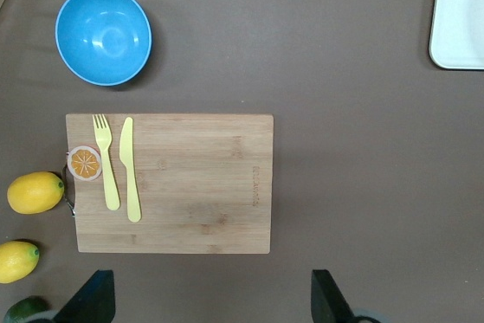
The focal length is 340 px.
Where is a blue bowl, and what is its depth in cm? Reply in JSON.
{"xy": [102, 26], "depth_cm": 50.1}
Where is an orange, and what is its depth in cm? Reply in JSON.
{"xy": [82, 160], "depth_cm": 53.8}
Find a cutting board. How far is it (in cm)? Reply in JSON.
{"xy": [203, 164], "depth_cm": 54.3}
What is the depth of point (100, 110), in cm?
53.8
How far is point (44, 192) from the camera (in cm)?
51.5
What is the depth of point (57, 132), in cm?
54.4
